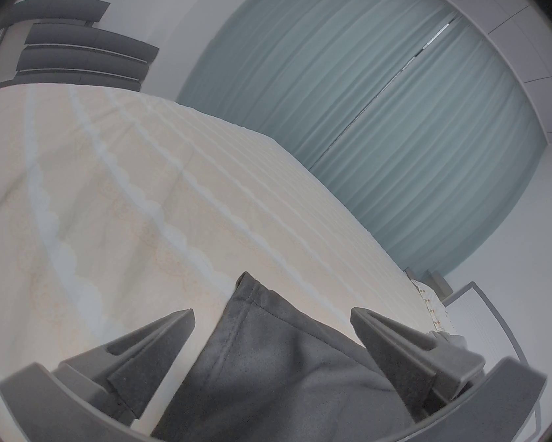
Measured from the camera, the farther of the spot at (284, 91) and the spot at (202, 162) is the spot at (284, 91).
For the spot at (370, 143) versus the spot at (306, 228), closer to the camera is the spot at (306, 228).
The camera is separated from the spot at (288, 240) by 23.4 centimetres.
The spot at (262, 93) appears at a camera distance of 125.7 centimetres.
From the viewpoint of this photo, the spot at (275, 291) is 14.9 centimetres away.
